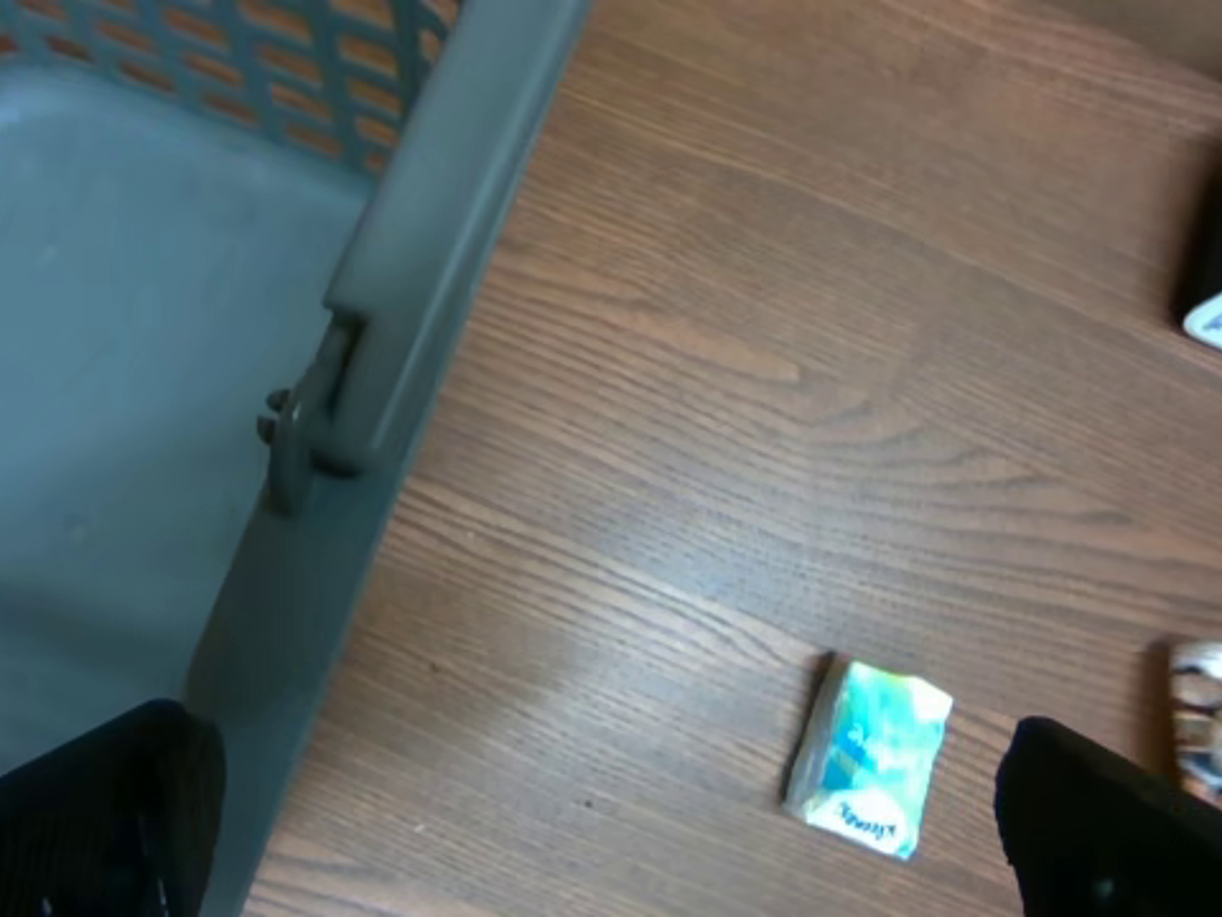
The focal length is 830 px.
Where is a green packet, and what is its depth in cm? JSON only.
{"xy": [871, 739], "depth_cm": 35.2}
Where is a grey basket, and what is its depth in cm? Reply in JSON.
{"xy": [103, 177], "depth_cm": 37.8}
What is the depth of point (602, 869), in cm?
36.4
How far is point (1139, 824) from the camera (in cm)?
7.2
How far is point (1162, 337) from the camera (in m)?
0.431
